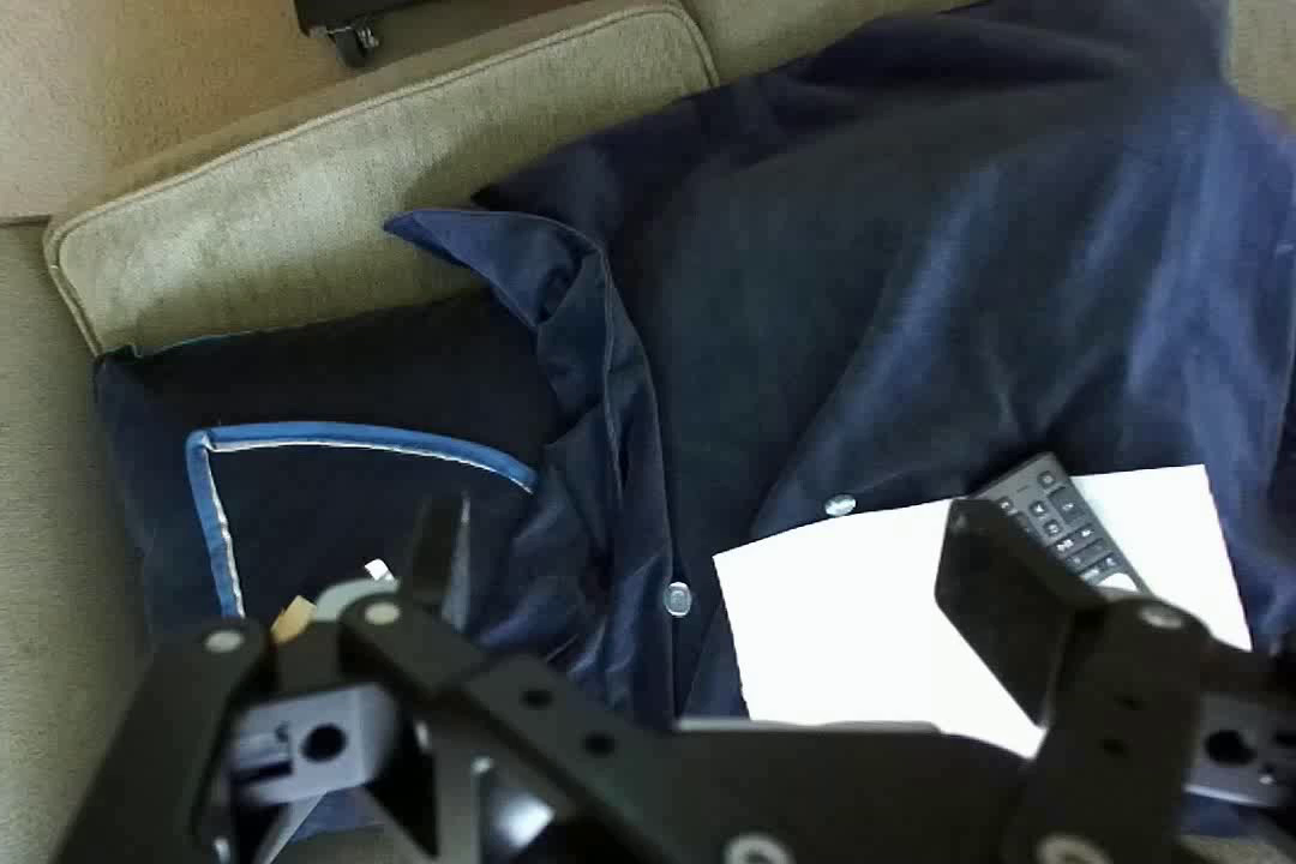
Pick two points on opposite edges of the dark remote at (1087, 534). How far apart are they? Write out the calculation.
Actual size ≈ 8.8 cm
Opposite edges: (1007, 473), (1137, 572)
Size in pixels = √((1137 − 1007)² + (572 − 473)²) = 163 px
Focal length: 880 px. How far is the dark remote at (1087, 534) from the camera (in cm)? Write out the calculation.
Distance = focal length × actual size / size in pixels = 880 × 8.8 / 163 = 47.5 cm
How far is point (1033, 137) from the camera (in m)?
0.512
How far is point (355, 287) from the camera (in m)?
0.729
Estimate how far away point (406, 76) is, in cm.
70.4
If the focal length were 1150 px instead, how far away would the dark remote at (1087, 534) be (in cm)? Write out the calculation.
Distance = focal length × actual size / size in pixels = 1150 × 8.8 / 163 = 62.1 cm
